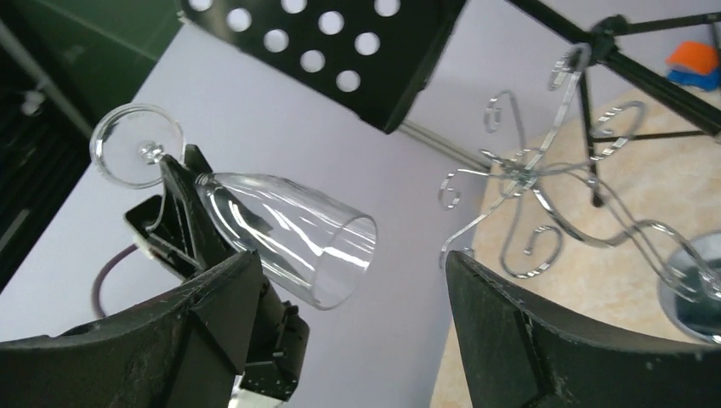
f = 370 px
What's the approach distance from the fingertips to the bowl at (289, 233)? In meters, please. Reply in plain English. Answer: Roughly 0.079 m ahead of the tips.
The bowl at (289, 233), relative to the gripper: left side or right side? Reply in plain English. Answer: Confirmed: left.
